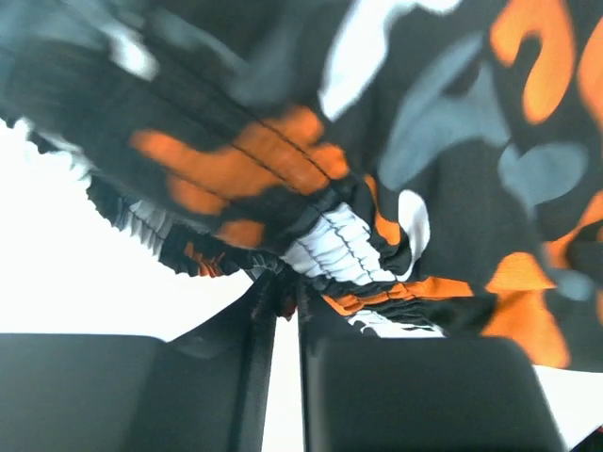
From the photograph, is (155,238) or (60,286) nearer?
(155,238)

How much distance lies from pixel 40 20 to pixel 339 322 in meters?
0.085

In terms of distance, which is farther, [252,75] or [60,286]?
[60,286]

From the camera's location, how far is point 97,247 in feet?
0.425

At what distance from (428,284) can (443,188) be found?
33 millimetres

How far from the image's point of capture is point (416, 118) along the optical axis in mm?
86

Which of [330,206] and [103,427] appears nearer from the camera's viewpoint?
[103,427]

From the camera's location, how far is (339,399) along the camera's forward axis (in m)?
0.031

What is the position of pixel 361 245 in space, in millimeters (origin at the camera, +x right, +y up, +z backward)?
(17, -5, -102)

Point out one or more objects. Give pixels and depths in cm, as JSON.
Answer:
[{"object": "gathered waistband", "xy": [320, 253], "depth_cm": 10.3}]

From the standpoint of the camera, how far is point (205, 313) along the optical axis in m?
0.165

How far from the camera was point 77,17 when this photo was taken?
6.3 cm

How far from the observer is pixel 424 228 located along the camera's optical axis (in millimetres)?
99

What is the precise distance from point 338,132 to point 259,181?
0.072ft

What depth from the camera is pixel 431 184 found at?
93 mm

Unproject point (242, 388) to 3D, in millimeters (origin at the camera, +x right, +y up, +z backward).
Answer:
(-12, -32, -70)

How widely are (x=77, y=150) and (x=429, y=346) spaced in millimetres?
77

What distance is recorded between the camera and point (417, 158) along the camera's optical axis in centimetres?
9.0
